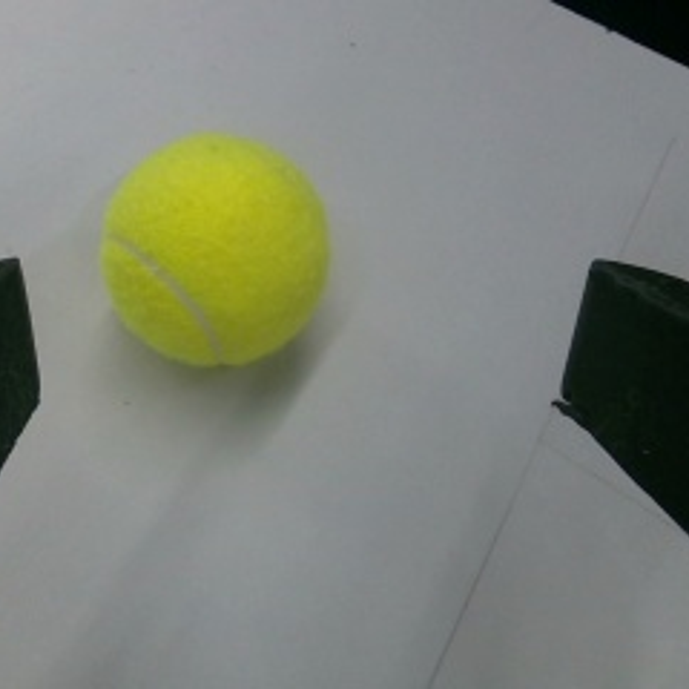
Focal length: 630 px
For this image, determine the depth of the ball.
15.4 cm
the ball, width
6.2 cm
